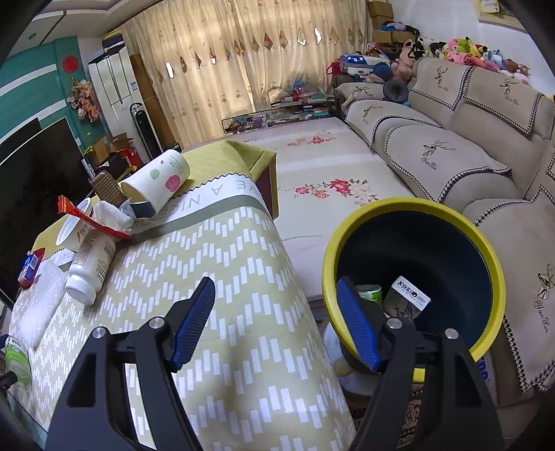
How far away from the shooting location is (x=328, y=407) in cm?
9.1

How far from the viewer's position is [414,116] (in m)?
1.121

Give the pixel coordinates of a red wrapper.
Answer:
(90, 218)

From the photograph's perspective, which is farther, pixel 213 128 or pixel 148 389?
pixel 213 128

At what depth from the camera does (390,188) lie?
1.029 metres

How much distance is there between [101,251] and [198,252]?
12.6 cm

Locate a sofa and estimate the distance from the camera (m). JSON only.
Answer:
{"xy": [451, 149], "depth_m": 0.681}

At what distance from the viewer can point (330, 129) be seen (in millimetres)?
1799

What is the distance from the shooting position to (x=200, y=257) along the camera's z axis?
19.0 cm

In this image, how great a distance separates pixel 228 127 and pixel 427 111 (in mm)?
2152

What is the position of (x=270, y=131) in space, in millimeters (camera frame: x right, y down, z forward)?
(-52, -996, 2051)

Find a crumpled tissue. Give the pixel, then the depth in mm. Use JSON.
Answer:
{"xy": [111, 213], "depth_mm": 195}

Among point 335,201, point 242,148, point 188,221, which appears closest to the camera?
point 188,221

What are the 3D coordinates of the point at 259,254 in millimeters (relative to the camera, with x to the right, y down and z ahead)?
(-13, 23, 181)

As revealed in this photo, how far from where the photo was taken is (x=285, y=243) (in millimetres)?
892

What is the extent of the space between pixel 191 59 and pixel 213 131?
1071 mm

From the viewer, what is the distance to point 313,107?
2.107 metres

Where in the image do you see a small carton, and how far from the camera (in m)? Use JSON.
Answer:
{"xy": [406, 301], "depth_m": 0.290}

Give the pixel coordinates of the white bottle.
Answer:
(92, 263)

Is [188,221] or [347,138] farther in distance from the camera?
[347,138]

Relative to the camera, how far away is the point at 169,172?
24.6 cm

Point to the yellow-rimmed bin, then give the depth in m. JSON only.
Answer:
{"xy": [412, 273], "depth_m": 0.300}

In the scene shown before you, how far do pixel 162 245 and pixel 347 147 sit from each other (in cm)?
156.1
